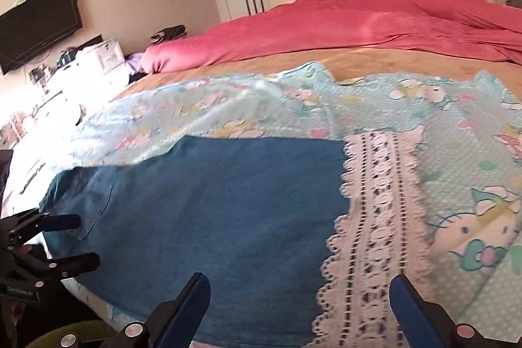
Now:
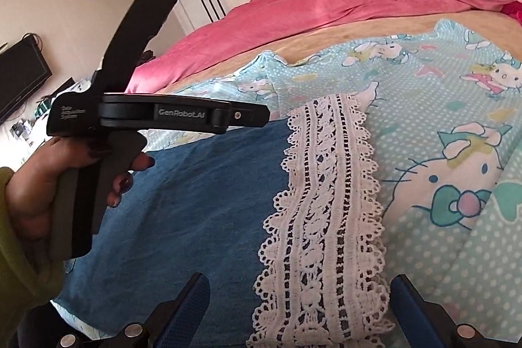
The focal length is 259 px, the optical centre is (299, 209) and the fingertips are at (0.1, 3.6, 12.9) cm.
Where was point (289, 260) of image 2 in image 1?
[353, 279]
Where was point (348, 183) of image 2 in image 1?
[404, 222]
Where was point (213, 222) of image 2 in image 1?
[270, 229]
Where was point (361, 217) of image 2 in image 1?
[415, 254]
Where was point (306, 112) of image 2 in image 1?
[363, 142]
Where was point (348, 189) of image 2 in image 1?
[404, 227]
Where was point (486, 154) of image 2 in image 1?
[508, 218]
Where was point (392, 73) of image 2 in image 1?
[435, 119]
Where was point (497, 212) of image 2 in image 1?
[509, 267]
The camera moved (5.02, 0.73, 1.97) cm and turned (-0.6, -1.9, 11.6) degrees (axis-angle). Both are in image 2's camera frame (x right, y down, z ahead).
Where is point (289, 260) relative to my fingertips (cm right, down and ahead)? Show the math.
In image 1: (353, 279)
Lens distortion: small
With the camera's turn undone = (353, 279) rotated by (0.6, 1.9, -11.6) degrees = (375, 263)
Disparity in x = 375 − 289 = 86 px
Pixels from centre = 375 − 299 = 76 px
Depth = (focal length × move right − pixels from centre × move ahead) / disparity = (259 × 5.02 − 76 × 1.97) / 86 = (1300.18 − 149.72) / 86 = 1150.46 / 86 = 13.4 cm
Right of the camera = (x − centre x) × depth / focal length = (289 − 299) × 13.4 / 259 = -0.5 cm
Down from the camera = (y − centre y) × depth / focal length = (260 − 209) × 13.4 / 259 = 2.6 cm
From the fingertips = (right, down, depth) − fingertips = (-0.5, 2.6, 13.4) − (0.1, 3.6, 12.9) = (-0.6, -1.0, 0.5) cm
Between the fingers? maybe
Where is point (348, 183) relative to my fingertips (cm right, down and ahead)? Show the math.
In image 1: (404, 222)
Lens distortion: too large to triangulate
Estimated depth ≈ 14.8 cm
Right of the camera = (x − centre x) × depth / focal length = (348 − 299) × 14.8 / 259 = 2.8 cm
Down from the camera = (y − centre y) × depth / focal length = (183 − 209) × 14.8 / 259 = -1.5 cm
From the fingertips = (right, down, depth) − fingertips = (2.8, -1.5, 14.8) − (0.1, 3.6, 12.9) = (2.7, -5.1, 1.9) cm
Between the fingers? no
